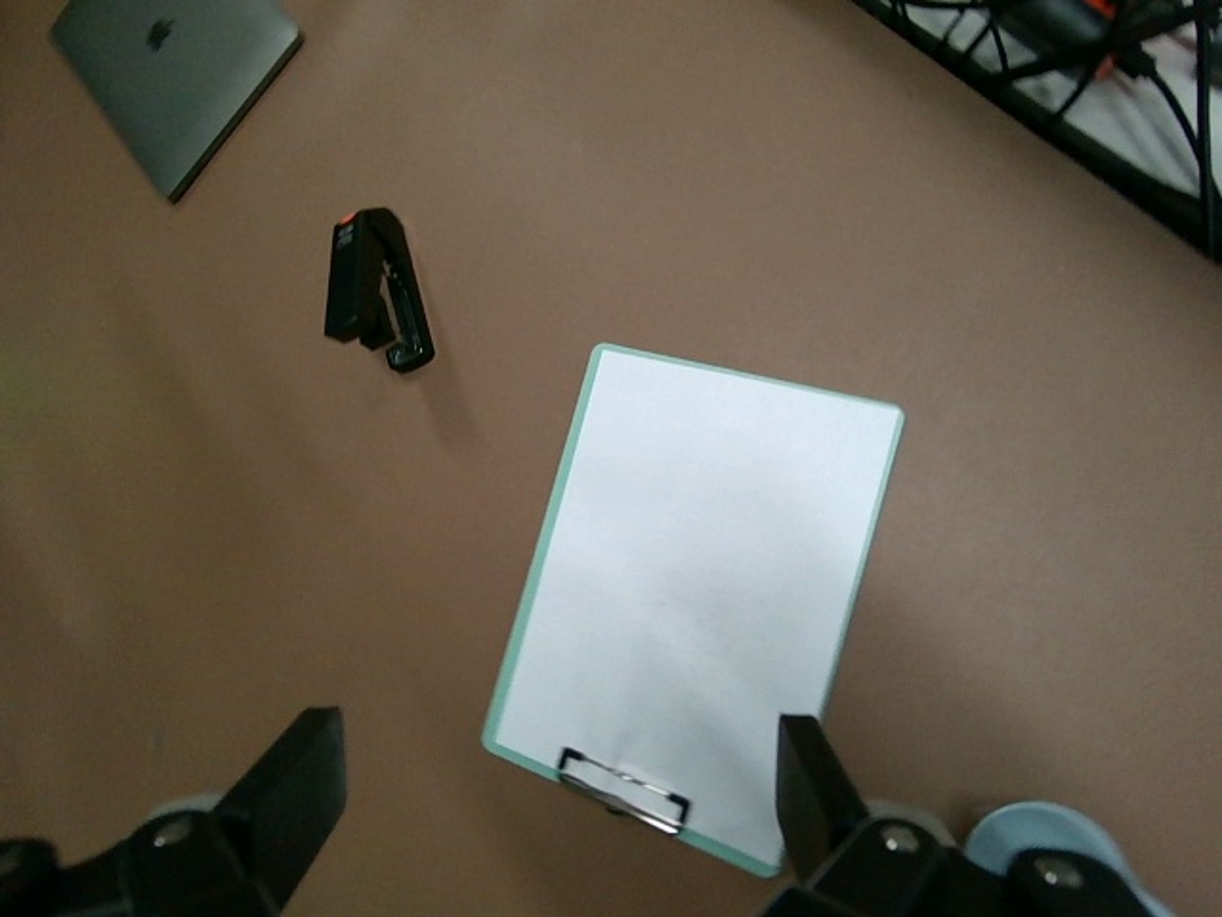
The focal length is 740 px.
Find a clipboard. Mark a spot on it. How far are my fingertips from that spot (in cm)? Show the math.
Where the fingertips would meet: pixel (567, 731), depth ≈ 16.4 cm
Clipboard: pixel (697, 612), depth ≈ 49.6 cm
Ahead = object depth − fingertip depth = 49.6 − 16.4 = 33.2 cm
Right of the fingertips ≈ 6.6 cm
Down from the fingertips ≈ 4.1 cm
Total distance = √(ahead² + right² + down²) = √(33.2² + 6.6² + 4.1²) = 34.1 cm
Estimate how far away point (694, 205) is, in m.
0.536
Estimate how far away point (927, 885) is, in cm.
9.6
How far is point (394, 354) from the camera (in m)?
0.594
